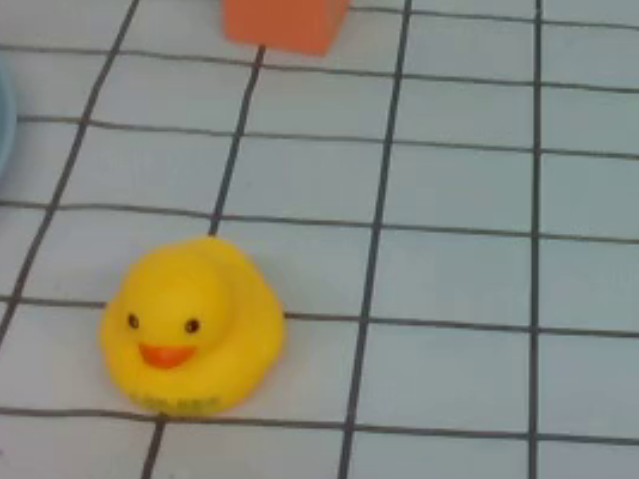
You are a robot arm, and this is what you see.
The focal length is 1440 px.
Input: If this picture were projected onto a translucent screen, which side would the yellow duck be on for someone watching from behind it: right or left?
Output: right
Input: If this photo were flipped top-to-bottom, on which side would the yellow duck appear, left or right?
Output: left
